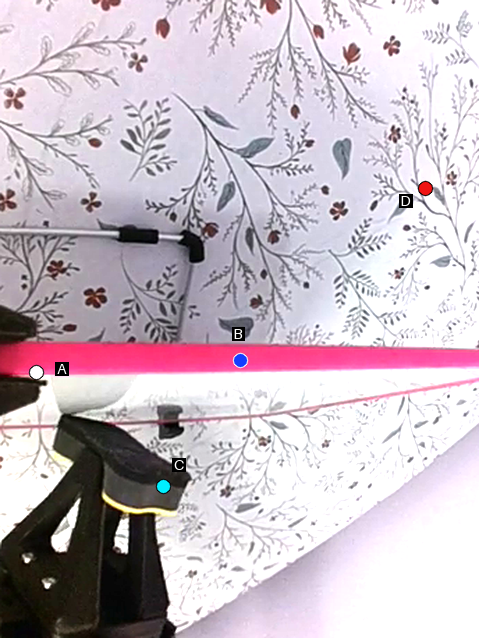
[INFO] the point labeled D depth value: 39.9 cm
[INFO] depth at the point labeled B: 10.2 cm
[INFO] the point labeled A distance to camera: 8.3 cm
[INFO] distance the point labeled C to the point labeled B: 11.2 cm
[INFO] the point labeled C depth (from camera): 19.0 cm
